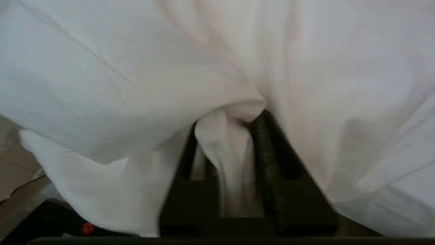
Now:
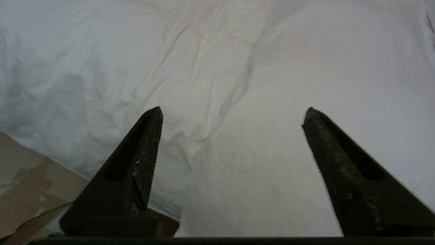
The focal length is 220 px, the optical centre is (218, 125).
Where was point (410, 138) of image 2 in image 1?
out of view
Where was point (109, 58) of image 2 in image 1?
out of view
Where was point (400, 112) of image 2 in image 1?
out of view
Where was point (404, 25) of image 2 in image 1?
out of view
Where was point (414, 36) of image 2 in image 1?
out of view
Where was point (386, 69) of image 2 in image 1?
out of view
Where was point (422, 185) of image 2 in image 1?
out of view
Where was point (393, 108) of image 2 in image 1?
out of view
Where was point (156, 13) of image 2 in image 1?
out of view
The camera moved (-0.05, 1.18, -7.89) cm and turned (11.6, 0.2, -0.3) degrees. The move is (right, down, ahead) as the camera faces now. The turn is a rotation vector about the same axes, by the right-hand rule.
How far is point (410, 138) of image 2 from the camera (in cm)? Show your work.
In image 1: out of view, so can't triangulate
Estimated depth ≈ 38.0 cm
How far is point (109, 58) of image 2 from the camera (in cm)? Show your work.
In image 1: out of view, so can't triangulate
Estimated depth ≈ 47.1 cm
